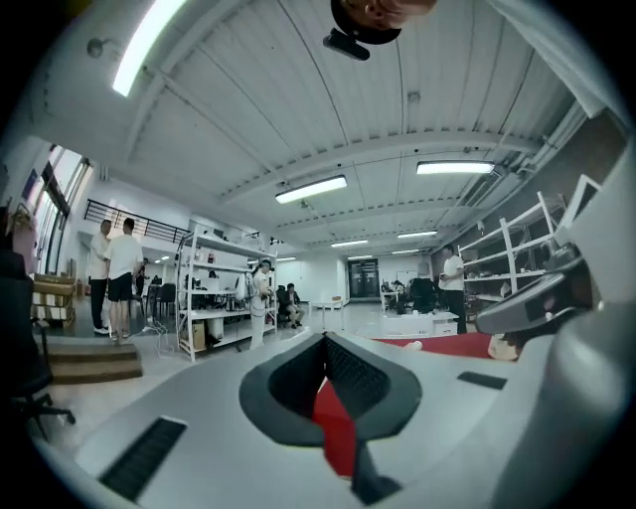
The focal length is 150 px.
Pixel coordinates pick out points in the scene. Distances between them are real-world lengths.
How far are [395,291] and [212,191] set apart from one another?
5.986m

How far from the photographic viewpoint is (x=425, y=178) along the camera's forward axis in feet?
7.164

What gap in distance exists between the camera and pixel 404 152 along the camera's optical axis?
1.719 m

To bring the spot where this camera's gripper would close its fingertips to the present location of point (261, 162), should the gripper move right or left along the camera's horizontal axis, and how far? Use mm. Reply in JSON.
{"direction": "left", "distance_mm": 866}

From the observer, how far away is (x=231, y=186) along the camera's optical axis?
93.00 inches

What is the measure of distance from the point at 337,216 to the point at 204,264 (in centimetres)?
303.3

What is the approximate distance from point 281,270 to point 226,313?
3683 millimetres

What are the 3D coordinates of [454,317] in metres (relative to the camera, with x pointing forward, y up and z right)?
(2.013, -1.055, 2.347)

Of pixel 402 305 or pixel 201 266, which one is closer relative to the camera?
pixel 201 266

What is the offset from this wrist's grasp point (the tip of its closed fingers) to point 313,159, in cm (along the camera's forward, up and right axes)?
(173.9, 141.6, -11.7)

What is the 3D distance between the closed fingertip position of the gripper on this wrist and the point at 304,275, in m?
5.521

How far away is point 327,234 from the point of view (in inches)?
198.41

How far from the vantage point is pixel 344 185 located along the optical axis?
6.572 ft

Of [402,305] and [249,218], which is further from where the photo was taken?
[402,305]

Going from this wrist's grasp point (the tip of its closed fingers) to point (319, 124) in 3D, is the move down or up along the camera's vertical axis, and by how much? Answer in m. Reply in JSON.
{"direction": "up", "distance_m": 1.595}

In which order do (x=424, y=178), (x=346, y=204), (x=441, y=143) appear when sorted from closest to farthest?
1. (x=441, y=143)
2. (x=424, y=178)
3. (x=346, y=204)

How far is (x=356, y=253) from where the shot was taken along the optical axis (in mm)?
5396

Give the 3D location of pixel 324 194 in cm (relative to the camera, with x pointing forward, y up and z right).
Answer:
(285.7, 127.4, 6.1)

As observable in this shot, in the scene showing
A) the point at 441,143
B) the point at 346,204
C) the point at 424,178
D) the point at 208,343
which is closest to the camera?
the point at 441,143

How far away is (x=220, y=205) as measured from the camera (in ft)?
8.564

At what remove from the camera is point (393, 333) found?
945 millimetres

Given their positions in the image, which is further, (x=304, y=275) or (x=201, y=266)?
(x=304, y=275)

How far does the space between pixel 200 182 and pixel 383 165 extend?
3146mm

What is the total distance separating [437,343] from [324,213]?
3490 millimetres

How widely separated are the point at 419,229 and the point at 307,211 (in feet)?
12.701

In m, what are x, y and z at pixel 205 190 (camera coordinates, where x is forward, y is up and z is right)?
(2.330, 1.314, -2.256)

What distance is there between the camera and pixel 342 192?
9.171 feet
